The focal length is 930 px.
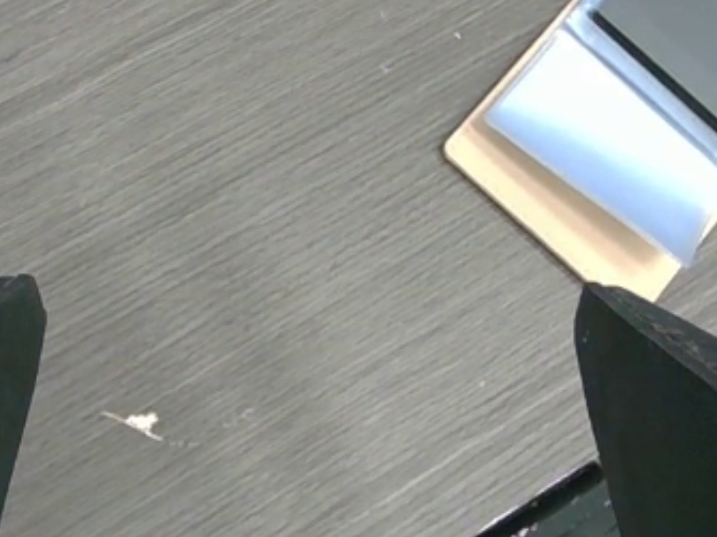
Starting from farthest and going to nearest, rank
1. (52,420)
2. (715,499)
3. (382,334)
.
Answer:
1. (382,334)
2. (52,420)
3. (715,499)

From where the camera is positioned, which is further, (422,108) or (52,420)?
(422,108)

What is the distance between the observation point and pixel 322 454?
35.3 centimetres

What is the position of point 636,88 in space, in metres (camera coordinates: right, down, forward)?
(0.113, -0.074, 0.376)

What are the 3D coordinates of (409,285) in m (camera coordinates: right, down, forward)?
(0.020, 0.006, 0.364)

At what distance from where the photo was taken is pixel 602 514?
1.208 feet

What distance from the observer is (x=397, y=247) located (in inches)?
14.35

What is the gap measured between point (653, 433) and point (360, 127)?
0.26 m

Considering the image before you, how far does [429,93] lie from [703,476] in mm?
282

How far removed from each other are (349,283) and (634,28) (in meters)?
0.16

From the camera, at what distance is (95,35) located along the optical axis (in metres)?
0.35

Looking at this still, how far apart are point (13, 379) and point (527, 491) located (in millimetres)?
264

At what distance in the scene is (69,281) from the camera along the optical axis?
34.4 centimetres

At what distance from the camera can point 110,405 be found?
0.34 meters

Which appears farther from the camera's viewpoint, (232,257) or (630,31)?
(630,31)

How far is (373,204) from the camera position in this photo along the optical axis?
36.4cm

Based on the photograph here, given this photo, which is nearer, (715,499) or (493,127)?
(715,499)

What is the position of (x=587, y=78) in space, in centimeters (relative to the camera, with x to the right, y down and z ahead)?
(9.3, -7.8, 37.4)

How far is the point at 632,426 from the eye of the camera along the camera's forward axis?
12.9 cm

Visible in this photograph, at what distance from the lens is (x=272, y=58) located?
1.190 ft

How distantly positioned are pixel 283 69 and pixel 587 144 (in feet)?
0.41

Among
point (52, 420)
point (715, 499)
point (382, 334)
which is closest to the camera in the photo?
point (715, 499)

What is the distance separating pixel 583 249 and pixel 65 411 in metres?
0.21
